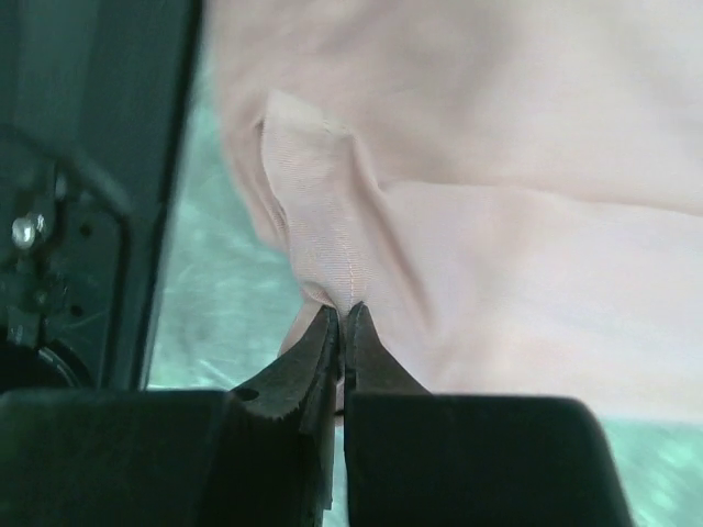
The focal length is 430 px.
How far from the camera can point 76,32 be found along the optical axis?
0.17 m

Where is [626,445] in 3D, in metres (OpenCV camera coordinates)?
(0.142, 0.098, 0.228)

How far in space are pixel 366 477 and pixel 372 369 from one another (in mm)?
59

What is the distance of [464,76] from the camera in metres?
0.17

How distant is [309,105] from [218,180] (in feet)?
0.17

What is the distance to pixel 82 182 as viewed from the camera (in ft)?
0.61

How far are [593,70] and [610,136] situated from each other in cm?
2.8

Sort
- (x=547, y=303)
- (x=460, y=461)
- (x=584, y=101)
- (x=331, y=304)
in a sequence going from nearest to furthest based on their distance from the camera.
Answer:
1. (x=460, y=461)
2. (x=331, y=304)
3. (x=584, y=101)
4. (x=547, y=303)

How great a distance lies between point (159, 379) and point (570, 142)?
0.23 m

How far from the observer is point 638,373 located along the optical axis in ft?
0.69

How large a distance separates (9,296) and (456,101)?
0.716 ft

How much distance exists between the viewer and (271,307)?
0.21 m

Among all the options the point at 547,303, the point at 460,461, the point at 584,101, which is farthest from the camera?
the point at 547,303

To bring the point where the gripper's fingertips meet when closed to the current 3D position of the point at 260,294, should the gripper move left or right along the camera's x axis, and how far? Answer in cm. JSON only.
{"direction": "left", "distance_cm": 4.2}

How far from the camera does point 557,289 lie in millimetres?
196

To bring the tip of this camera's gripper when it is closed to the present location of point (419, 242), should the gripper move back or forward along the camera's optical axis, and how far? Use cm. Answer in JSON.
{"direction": "forward", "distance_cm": 4.1}

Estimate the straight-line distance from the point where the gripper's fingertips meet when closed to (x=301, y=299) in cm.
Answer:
6.0

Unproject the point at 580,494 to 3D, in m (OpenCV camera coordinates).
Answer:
(0.015, 0.016, 0.029)

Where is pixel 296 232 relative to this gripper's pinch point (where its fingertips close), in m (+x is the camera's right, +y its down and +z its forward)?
(-0.019, -0.030, 0.017)

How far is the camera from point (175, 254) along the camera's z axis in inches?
7.84

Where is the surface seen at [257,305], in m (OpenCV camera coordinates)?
(-0.049, 0.021, 0.207)

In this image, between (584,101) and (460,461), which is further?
(584,101)

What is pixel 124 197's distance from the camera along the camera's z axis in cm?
18.9

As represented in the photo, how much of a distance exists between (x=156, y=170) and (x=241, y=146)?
0.129 ft

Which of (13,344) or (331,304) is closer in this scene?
(331,304)

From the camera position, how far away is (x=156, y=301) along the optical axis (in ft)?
0.68
